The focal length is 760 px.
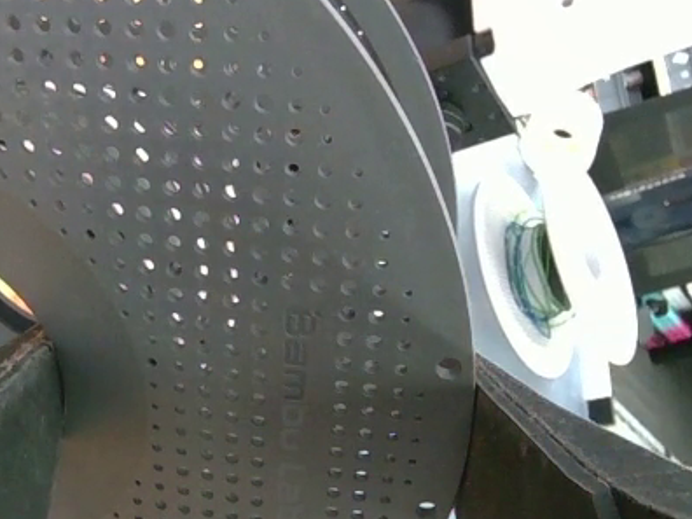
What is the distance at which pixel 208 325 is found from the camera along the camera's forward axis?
4.92 inches

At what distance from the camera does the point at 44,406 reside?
12.4cm

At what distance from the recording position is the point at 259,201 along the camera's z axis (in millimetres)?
117

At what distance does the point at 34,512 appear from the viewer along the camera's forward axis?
0.393 feet

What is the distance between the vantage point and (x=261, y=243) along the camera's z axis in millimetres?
119

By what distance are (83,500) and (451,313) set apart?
0.080 meters

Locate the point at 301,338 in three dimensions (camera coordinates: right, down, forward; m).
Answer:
(-0.008, 0.013, 0.126)

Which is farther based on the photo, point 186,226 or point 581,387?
point 581,387

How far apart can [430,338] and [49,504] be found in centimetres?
7.4

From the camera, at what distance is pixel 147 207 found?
11.7 cm

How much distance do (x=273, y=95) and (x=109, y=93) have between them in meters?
0.026

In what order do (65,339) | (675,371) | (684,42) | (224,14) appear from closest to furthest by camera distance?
(224,14), (65,339), (684,42), (675,371)

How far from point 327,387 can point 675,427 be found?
167.24 inches

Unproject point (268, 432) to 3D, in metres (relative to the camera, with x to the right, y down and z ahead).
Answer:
(-0.014, 0.031, 0.134)

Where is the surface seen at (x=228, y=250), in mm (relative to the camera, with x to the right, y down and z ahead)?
(-19, -1, 120)

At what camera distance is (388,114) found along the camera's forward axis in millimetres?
110

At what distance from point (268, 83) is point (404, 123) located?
0.068 ft

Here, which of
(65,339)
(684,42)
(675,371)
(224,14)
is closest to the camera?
(224,14)

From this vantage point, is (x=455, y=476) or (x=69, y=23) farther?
(x=455, y=476)

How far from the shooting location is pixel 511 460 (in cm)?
10.9

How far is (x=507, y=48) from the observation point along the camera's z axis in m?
0.362

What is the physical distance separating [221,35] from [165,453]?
0.246ft

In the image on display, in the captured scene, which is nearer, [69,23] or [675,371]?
[69,23]
